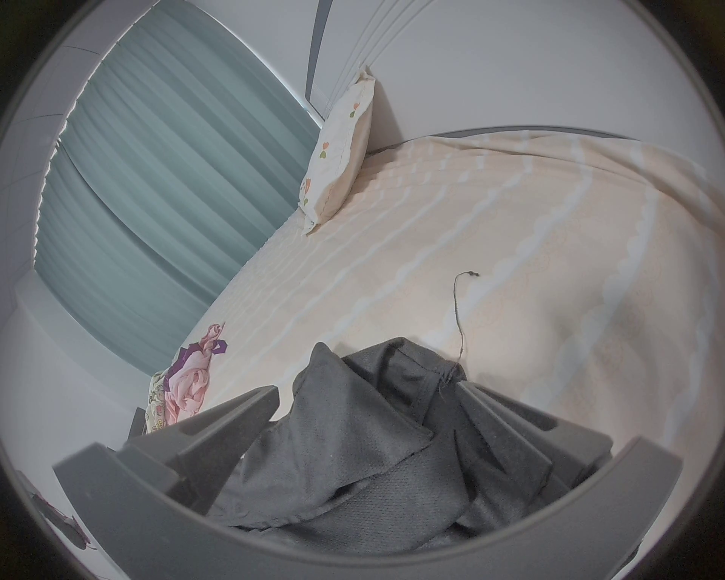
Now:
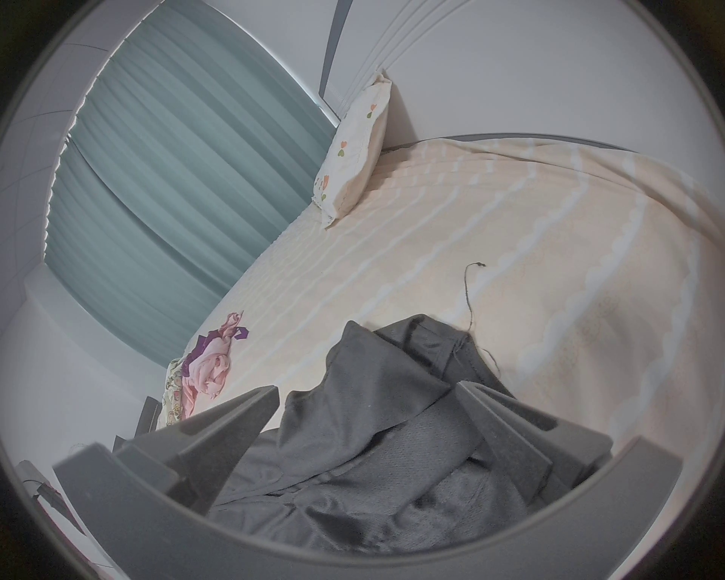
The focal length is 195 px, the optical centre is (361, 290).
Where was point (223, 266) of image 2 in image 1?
[211, 275]
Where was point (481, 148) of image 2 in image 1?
[471, 144]
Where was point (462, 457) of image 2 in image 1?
[443, 526]
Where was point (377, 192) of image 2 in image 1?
[361, 195]
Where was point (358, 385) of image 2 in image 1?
[321, 426]
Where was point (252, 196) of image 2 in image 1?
[239, 202]
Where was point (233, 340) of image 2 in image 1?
[213, 354]
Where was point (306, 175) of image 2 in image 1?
[293, 180]
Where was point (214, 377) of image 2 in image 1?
[193, 394]
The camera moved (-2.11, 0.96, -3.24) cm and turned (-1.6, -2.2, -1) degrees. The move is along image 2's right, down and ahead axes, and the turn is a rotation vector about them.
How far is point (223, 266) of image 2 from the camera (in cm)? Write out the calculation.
Match in image 1: (211, 275)
Lens distortion: too large to triangulate
Depth: about 142.7 cm
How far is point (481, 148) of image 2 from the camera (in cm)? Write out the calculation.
Match in image 1: (471, 144)
Lens distortion: too large to triangulate
Depth: about 27.1 cm
